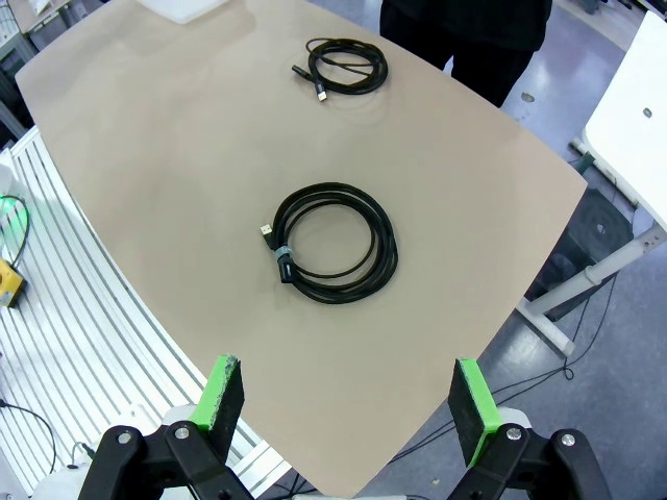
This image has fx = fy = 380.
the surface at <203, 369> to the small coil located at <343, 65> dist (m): 0.521
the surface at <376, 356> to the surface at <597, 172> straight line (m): 1.833
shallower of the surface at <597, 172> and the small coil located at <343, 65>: small coil located at <343, 65>
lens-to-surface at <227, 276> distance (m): 0.458
